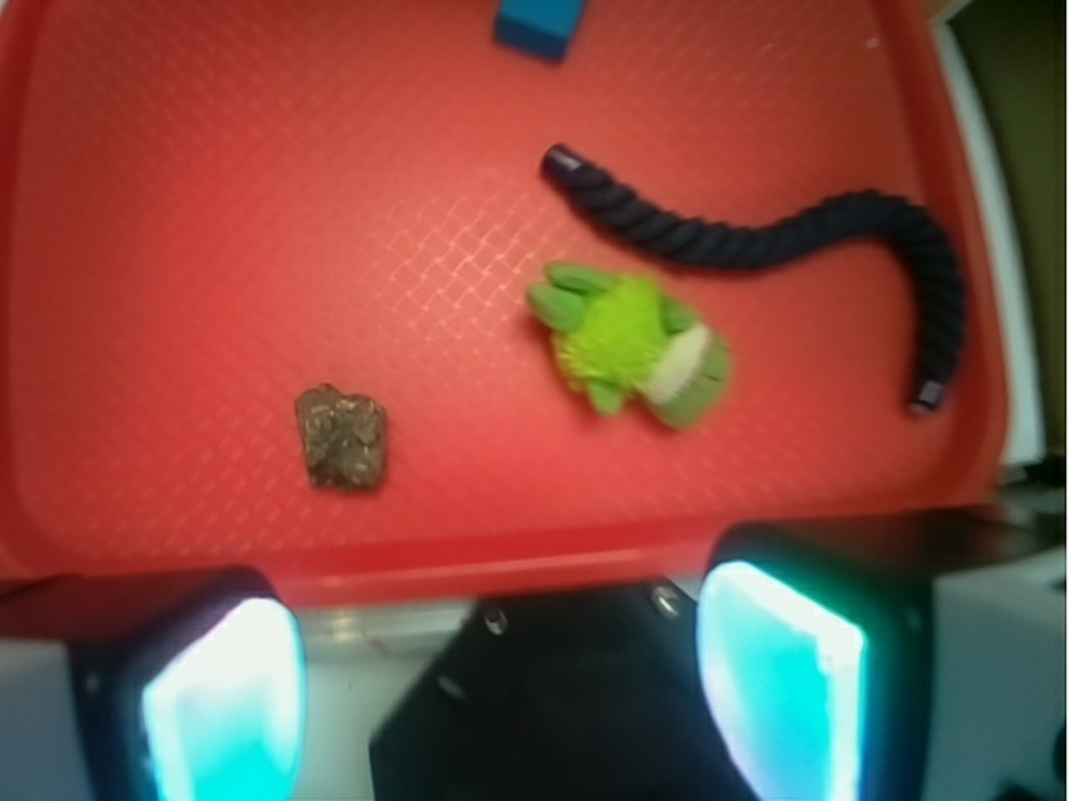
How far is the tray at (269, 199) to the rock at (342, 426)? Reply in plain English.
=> Straight-line distance, the tray at (269, 199) to the rock at (342, 426): 95 millimetres.
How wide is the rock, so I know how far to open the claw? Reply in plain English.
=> A gripper closing on the rock needs an opening of about 28 millimetres.
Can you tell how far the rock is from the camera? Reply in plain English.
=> From where the picture was taken, the rock is about 181 millimetres away.
